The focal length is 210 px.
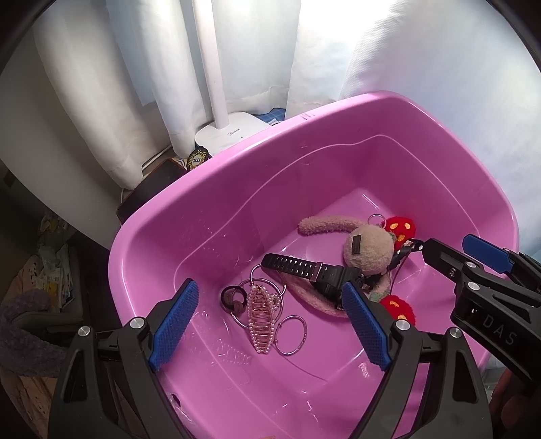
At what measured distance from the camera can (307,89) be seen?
1.057 feet

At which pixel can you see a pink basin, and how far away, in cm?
(210, 216), 15.5 cm

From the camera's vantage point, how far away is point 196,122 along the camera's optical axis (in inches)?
14.29

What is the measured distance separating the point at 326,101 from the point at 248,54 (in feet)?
0.577

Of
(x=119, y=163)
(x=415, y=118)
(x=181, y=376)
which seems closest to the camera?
(x=181, y=376)

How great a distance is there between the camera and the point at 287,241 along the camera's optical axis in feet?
0.978

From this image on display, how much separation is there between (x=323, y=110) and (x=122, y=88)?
0.346 metres

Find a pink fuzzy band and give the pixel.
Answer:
(314,306)

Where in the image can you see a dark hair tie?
(233, 299)

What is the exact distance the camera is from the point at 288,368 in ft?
0.735

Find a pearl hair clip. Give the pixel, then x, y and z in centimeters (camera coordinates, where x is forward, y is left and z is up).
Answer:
(260, 319), at (24.1, 1.2, -11.8)

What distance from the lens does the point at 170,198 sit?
0.119 metres

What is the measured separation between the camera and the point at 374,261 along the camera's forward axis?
0.226 metres

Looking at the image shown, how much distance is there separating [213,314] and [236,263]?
6.8cm

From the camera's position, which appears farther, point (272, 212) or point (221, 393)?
point (272, 212)

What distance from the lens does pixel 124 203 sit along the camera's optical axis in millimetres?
334

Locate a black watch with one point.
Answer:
(304, 270)

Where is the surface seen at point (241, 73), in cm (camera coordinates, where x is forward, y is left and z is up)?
(30.9, 5.5, 28.5)

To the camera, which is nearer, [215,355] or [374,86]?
[215,355]

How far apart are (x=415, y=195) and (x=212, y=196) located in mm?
281

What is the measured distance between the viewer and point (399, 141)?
22.8 cm

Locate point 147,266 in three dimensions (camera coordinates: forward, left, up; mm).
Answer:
(123, 85, -28)
